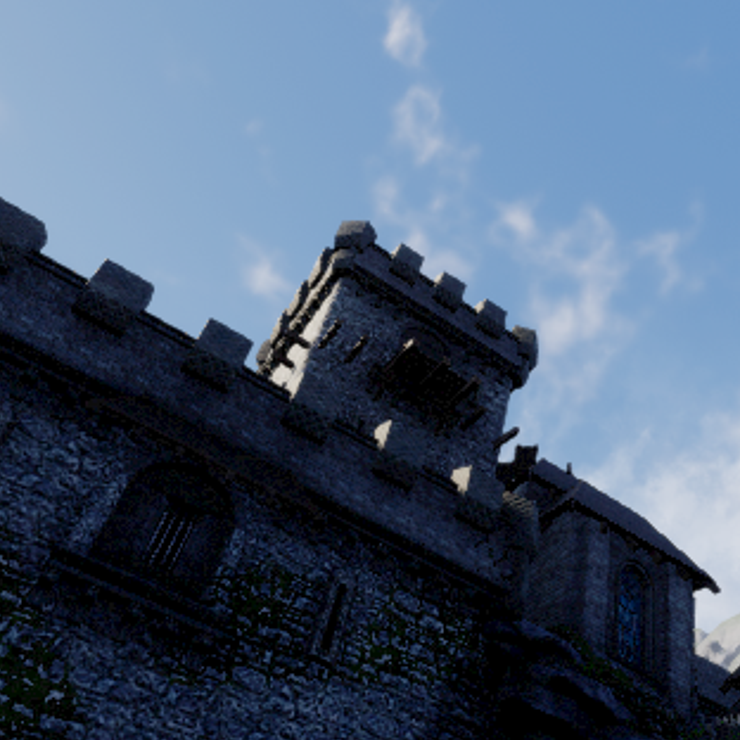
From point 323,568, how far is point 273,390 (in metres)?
5.37

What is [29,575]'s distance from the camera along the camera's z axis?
1696 centimetres

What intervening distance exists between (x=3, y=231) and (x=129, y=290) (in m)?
3.15

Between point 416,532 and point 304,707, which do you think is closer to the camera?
point 304,707

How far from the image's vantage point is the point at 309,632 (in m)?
19.1

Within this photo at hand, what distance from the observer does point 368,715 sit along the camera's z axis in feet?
60.7

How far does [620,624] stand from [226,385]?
15.3 m

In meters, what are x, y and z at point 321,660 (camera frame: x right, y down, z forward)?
(-1.17, 7.40, 18.68)

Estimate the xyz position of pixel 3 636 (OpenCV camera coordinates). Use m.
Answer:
(-7.46, 5.60, 16.04)

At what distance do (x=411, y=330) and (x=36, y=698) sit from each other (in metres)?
23.9

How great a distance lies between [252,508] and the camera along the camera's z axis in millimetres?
20368

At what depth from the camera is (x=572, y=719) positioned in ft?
64.0

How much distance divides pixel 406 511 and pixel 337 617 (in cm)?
403

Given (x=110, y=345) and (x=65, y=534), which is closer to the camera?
(x=65, y=534)

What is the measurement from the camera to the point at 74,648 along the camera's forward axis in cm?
1648

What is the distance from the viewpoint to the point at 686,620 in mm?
25413

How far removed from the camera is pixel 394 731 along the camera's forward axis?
18.5 m

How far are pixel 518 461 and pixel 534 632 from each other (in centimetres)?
1558

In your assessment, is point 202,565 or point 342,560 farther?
point 342,560

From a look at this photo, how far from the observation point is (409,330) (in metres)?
36.1

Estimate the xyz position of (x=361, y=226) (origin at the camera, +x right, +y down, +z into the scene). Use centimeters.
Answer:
(-17, -650, 3691)

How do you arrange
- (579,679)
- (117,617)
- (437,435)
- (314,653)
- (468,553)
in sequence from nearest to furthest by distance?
1. (117,617)
2. (314,653)
3. (579,679)
4. (468,553)
5. (437,435)

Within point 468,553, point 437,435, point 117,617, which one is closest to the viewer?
point 117,617
